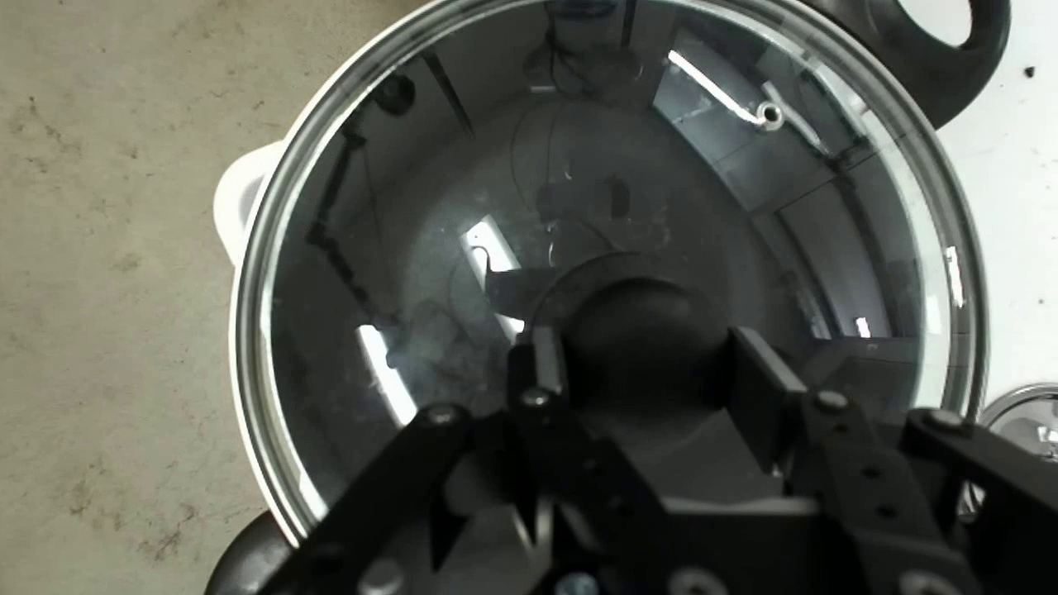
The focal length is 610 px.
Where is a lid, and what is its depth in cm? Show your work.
Location: (545, 141)
Opposite edges: (237, 296), (944, 159)
Size in pixels = sqrt((944 - 237)^2 + (296 - 159)^2) = 720 px
True size ≈ 25.2 cm
Depth = focal length * true size / size in pixels = 610 * 25.2 / 720 = 21.4 cm
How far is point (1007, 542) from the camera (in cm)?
10.6
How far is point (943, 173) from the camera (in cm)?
20.6
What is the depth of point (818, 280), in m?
0.22
